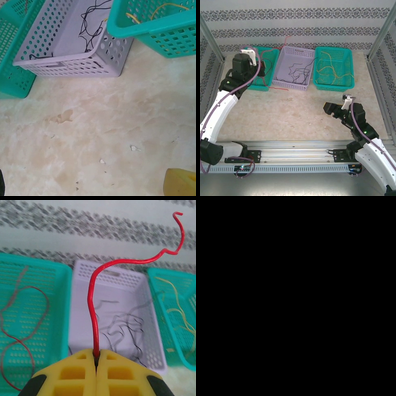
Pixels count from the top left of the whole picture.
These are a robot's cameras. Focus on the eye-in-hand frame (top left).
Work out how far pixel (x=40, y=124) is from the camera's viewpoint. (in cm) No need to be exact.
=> Maybe 43cm.
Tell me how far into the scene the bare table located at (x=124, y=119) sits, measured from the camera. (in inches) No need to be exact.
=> I'd estimate 12in.
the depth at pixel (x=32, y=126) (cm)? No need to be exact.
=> Depth: 44cm.
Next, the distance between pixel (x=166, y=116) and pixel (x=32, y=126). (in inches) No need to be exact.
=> Just about 11in.
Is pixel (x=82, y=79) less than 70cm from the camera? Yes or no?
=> yes
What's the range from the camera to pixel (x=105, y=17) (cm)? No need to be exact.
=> The camera is 47cm from pixel (x=105, y=17).
